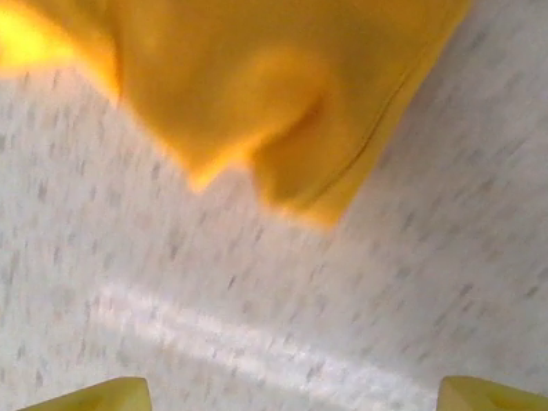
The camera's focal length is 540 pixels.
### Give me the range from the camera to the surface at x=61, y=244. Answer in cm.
19 centimeters

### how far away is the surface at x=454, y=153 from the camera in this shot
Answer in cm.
15 centimeters

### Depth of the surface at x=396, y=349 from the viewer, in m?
0.16 meters

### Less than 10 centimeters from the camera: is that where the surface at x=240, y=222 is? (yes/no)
no

